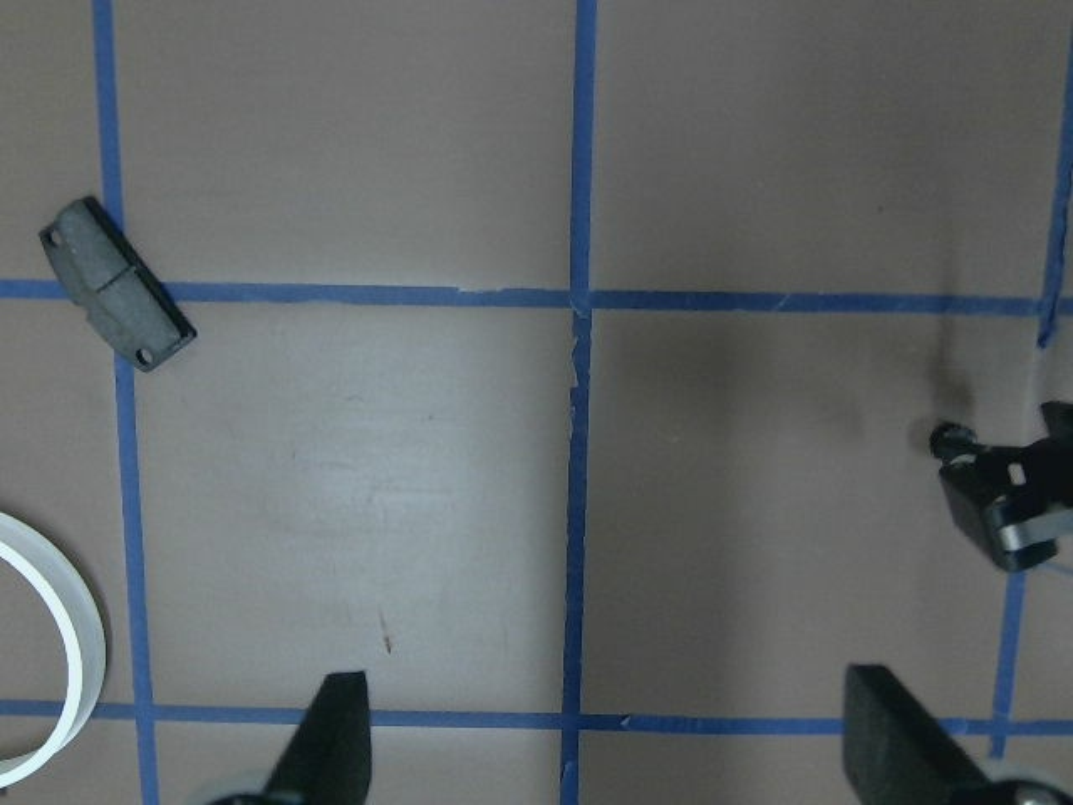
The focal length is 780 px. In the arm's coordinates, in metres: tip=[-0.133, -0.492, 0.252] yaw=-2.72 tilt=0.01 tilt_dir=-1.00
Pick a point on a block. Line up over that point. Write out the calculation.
Block: at (113, 287)
Spot straight below the gripper: (568, 461)
Offset right in the picture ≈ -0.228 m
Offset up in the picture ≈ 0.097 m
Picture right, in the arm's axes = (cos(yaw), sin(yaw)) = (cos(-2.72), sin(-2.72)) = (-0.912, -0.409)
Picture up, in the arm's axes = (-sin(yaw), cos(yaw)) = (0.409, -0.912)
Move = offset right × picture right + offset up × picture up = -0.228 × (-0.912, -0.409) + 0.097 × (0.409, -0.912) = (0.248, 0.005) m
Goal = tip + move = (-0.133, -0.492) + (0.248, 0.005) = (0.115, -0.487) m
Length of the move = √(0.248² + 0.005²) = 0.248 m
Lined up to begin with (within 0.02 m)? 0.248 ≥ 0.02, so no
